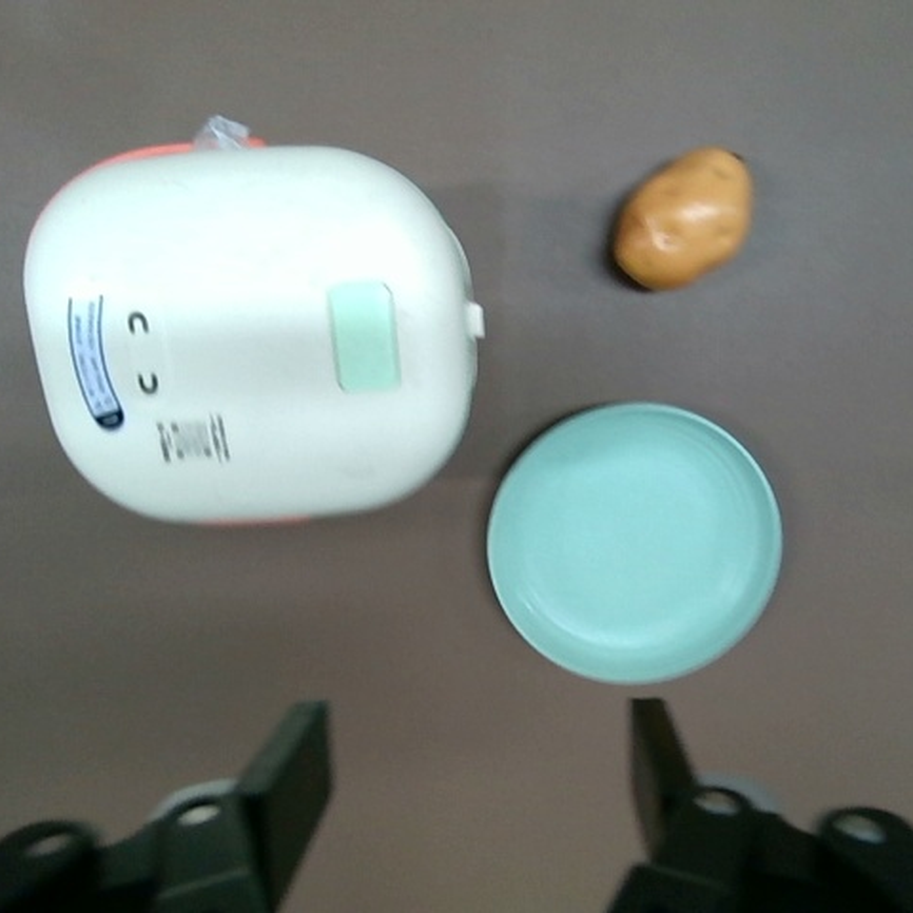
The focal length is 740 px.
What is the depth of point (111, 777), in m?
0.553
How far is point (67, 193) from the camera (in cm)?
30.3
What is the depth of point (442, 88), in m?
0.458
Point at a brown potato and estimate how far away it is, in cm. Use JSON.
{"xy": [685, 219], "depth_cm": 42.2}
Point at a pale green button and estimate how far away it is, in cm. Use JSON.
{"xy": [360, 309], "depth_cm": 30.3}
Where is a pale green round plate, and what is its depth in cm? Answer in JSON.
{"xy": [634, 522], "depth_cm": 51.1}
